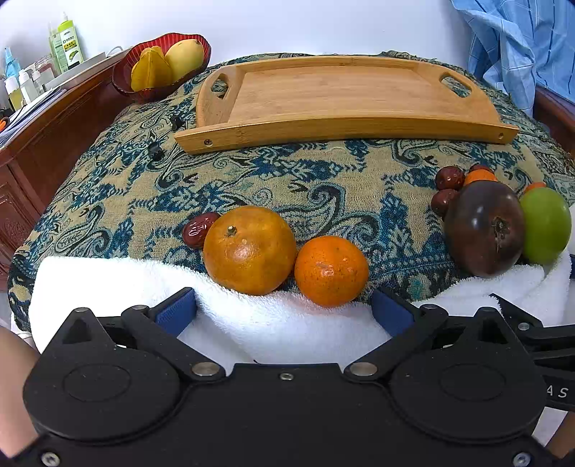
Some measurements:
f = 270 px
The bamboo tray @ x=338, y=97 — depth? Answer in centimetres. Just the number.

29.3

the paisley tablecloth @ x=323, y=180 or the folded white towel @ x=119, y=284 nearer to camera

folded white towel

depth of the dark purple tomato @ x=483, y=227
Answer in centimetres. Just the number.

12.8

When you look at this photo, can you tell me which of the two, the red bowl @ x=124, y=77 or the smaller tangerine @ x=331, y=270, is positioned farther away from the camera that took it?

red bowl

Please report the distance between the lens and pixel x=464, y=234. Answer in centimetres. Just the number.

13.7

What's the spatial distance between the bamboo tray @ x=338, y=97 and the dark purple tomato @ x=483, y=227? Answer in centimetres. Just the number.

23.3

